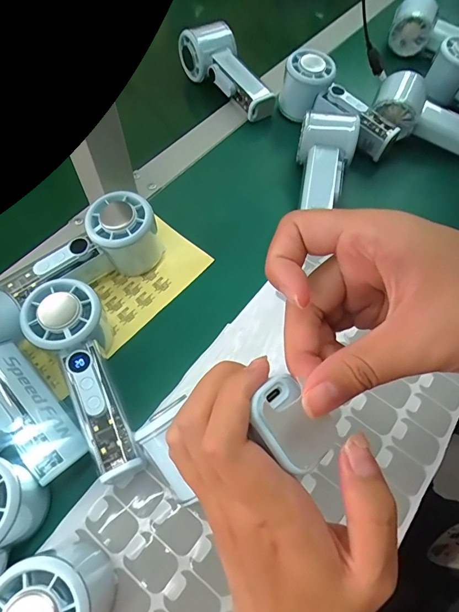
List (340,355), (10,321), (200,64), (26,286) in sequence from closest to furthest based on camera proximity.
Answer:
(340,355) → (10,321) → (26,286) → (200,64)

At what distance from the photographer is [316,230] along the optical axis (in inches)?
6.48

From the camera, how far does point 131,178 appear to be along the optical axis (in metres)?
0.38

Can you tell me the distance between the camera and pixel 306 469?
0.524 feet

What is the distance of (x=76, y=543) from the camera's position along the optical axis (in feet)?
0.87

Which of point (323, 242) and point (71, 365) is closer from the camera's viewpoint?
point (323, 242)

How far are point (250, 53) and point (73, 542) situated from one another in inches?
29.34

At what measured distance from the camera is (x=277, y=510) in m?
0.15

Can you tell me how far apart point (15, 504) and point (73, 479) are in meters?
0.06

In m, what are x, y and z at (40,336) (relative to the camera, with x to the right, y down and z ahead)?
(-0.140, 0.022, 0.286)

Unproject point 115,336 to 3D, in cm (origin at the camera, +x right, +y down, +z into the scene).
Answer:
(-10.1, 2.7, 34.3)

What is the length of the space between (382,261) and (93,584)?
268mm

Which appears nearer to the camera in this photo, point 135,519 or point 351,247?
point 351,247

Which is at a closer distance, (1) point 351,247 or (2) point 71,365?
(1) point 351,247

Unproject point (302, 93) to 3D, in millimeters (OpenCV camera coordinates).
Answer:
(85, -246, 447)

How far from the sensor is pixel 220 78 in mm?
479

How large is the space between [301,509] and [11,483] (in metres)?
0.19

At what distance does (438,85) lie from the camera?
491mm

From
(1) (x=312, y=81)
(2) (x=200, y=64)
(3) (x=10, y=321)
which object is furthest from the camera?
(2) (x=200, y=64)

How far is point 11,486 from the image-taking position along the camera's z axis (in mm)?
239

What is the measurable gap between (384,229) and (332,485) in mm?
217

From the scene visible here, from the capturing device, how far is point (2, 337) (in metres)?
0.29

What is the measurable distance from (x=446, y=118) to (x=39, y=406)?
19.64 inches
